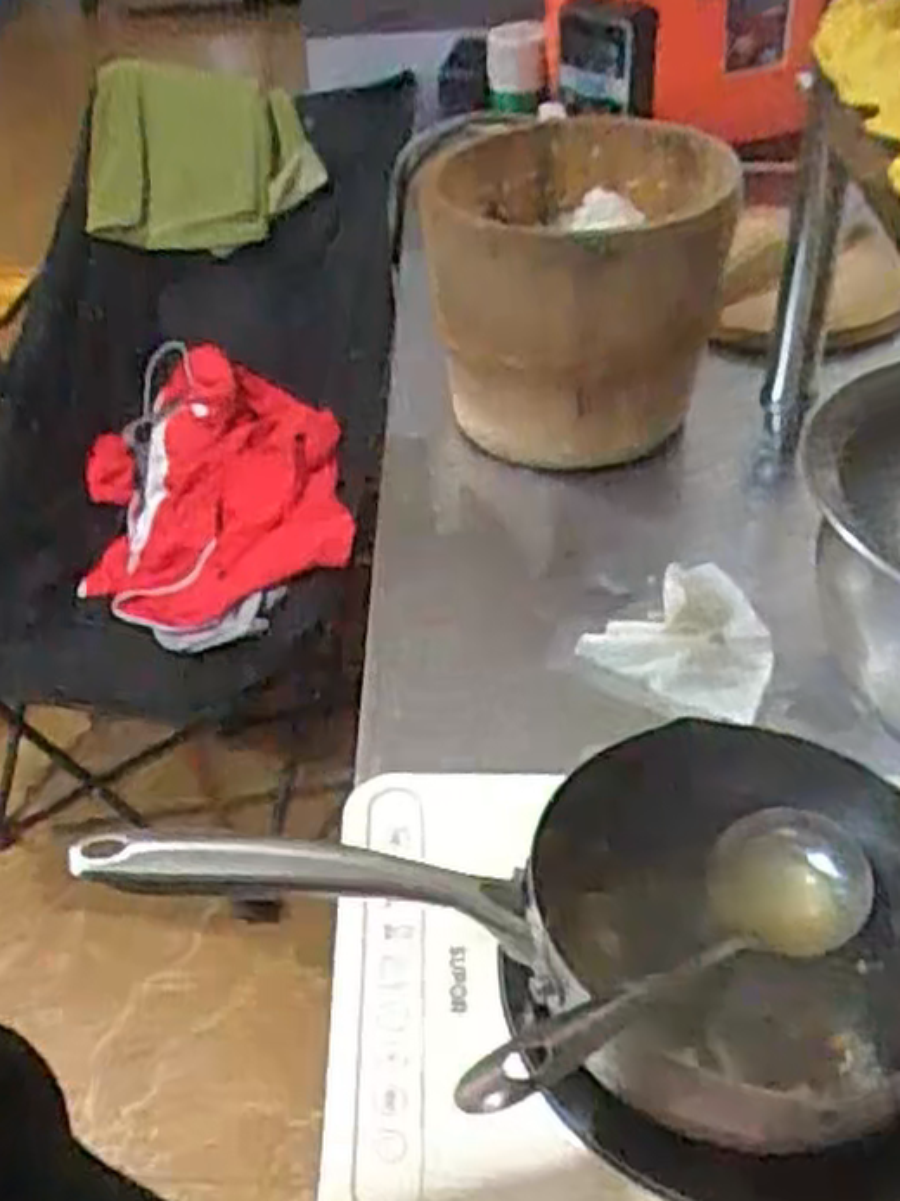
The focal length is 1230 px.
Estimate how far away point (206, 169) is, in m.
1.508
